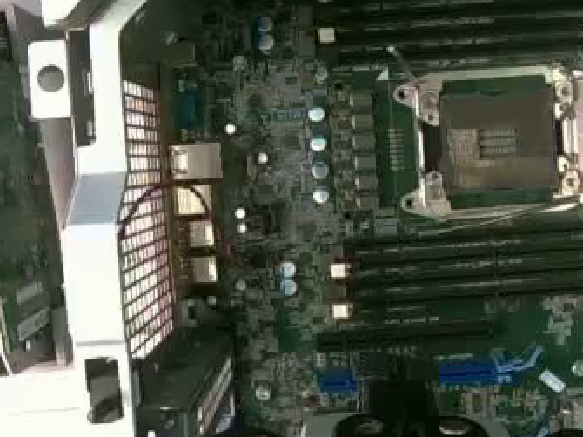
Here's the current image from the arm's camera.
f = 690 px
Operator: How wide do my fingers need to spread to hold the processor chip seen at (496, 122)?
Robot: I'd put it at 59 mm.
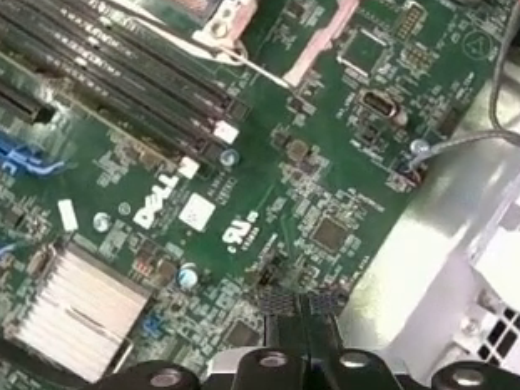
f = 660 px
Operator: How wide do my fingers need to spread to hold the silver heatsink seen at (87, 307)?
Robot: I'd put it at 41 mm.
